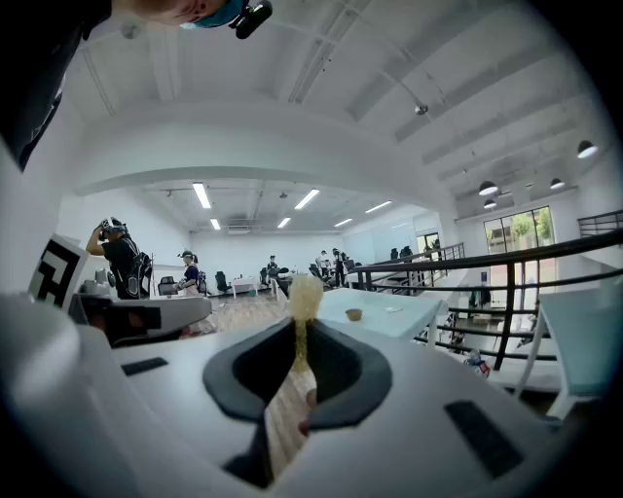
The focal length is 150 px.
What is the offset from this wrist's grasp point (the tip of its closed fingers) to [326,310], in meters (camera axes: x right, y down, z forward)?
(0.190, 0.448, 1.016)

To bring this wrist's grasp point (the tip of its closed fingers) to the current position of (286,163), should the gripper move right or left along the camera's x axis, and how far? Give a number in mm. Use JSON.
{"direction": "left", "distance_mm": 180}

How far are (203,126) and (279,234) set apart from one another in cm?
508.8

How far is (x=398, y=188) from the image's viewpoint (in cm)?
238.1

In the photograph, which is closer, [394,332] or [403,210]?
[394,332]

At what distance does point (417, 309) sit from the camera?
0.759 meters

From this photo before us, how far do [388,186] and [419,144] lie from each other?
2.192m

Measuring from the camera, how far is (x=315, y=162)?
1646 millimetres

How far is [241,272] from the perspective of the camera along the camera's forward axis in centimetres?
577.3

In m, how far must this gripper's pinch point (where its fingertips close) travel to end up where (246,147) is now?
1.756

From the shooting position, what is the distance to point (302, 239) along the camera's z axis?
6.264 meters

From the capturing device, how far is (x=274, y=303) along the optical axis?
4203 mm

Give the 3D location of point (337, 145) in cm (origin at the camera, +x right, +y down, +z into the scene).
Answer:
(48.9, -150.5, 186.0)

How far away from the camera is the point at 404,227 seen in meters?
4.787

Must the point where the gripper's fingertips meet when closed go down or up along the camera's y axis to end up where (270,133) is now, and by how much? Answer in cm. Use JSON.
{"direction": "up", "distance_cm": 140.5}

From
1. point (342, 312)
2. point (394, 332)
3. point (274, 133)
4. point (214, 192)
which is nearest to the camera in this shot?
point (394, 332)

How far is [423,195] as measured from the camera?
291.0 centimetres

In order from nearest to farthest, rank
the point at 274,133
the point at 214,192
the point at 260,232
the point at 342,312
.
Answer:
the point at 342,312
the point at 274,133
the point at 214,192
the point at 260,232

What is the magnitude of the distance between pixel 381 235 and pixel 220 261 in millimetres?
6558

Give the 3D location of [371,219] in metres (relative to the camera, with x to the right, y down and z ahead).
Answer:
(2.784, -1.207, 5.684)

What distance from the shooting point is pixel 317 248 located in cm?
634.7

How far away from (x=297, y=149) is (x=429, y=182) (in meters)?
4.227

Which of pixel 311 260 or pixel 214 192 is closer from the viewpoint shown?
pixel 214 192

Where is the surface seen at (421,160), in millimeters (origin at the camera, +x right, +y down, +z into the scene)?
(3473, -2630, 3286)

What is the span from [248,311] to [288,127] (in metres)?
4.073

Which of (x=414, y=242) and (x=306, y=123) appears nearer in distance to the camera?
(x=306, y=123)

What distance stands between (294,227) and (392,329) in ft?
19.114
